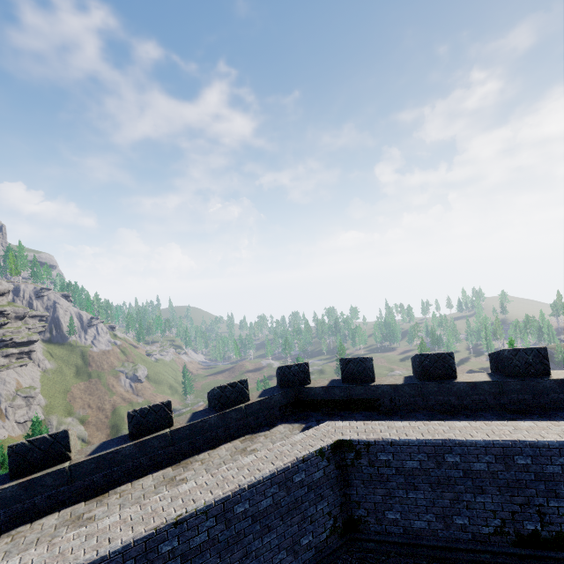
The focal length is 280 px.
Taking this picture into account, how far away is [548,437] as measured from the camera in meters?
6.62

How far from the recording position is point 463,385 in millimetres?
10453

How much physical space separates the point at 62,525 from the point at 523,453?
450 inches

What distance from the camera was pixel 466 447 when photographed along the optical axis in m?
6.89

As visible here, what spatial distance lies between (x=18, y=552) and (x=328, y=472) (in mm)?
7386

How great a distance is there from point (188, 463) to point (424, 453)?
7.16 metres

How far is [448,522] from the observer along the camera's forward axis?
22.9ft

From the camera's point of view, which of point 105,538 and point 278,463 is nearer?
point 105,538

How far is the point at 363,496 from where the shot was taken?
24.6ft

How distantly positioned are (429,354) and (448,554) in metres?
5.84

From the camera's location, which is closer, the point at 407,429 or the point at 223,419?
the point at 407,429

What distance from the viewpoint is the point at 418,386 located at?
1084 cm

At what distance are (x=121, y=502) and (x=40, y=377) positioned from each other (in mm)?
94349

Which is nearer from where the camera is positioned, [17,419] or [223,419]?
[223,419]

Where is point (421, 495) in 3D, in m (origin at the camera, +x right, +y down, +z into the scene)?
(3.54, 5.41, 7.14)

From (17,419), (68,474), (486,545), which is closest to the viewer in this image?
(486,545)

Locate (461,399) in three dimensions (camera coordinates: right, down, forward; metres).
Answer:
(6.66, 4.37, 10.47)

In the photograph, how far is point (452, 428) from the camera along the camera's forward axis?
24.5ft

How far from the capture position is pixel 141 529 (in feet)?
17.6

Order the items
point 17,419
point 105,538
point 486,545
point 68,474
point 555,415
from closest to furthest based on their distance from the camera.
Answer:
point 105,538
point 486,545
point 68,474
point 555,415
point 17,419

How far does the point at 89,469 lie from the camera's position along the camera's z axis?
8.16 metres

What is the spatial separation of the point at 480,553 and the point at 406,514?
187cm

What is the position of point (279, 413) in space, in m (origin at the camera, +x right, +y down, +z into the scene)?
(-0.09, 5.39, 11.54)
